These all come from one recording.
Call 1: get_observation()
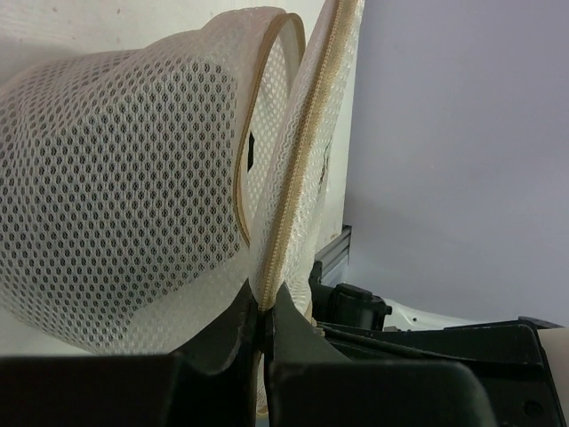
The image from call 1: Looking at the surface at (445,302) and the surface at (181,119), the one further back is the surface at (445,302).
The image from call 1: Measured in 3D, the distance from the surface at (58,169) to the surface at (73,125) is 0.020 metres.
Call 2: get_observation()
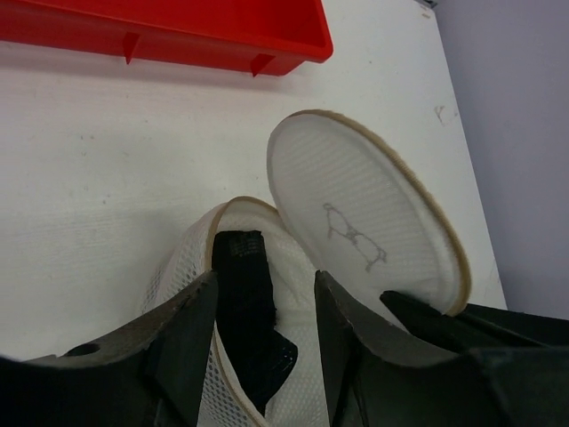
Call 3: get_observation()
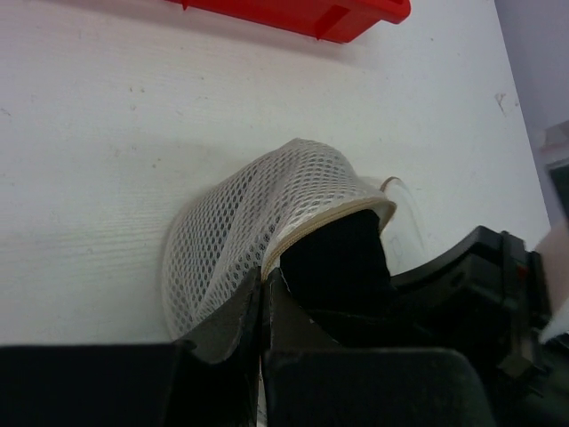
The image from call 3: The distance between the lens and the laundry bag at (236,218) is 0.174 metres.
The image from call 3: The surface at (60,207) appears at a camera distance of 0.210 metres.
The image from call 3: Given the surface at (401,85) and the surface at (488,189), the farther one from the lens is the surface at (488,189).
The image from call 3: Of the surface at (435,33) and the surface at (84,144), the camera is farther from the surface at (435,33).
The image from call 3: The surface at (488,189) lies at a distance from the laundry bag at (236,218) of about 0.496 metres.
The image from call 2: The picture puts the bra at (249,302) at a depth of 0.254 metres.
